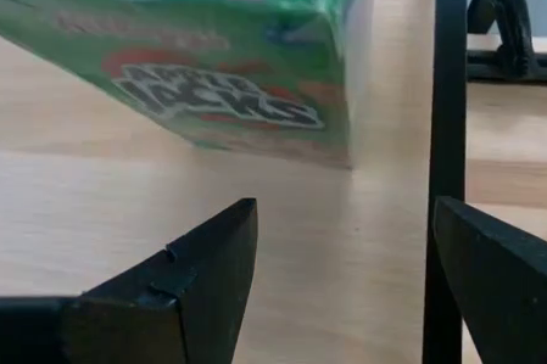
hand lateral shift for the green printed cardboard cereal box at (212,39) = left 28 millimetres
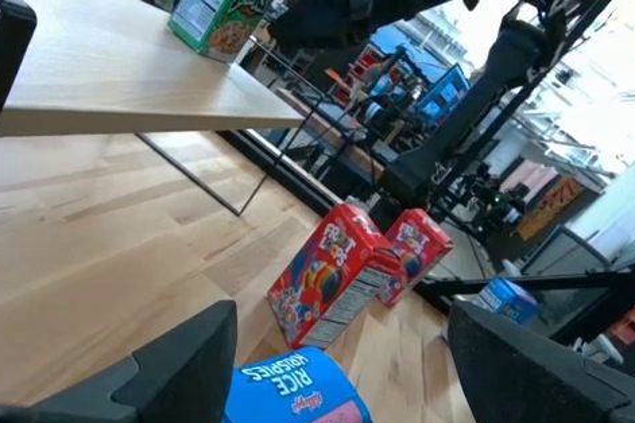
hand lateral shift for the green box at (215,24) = left 99 millimetres
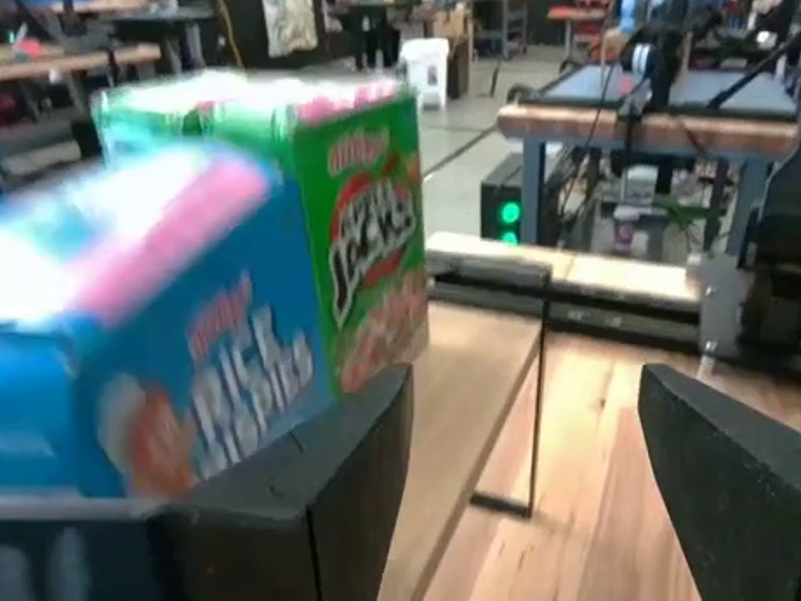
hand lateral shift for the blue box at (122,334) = left 82 millimetres
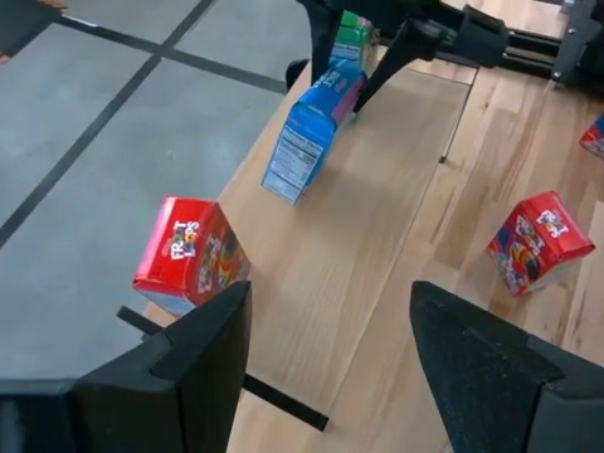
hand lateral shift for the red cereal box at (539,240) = right 236 millimetres
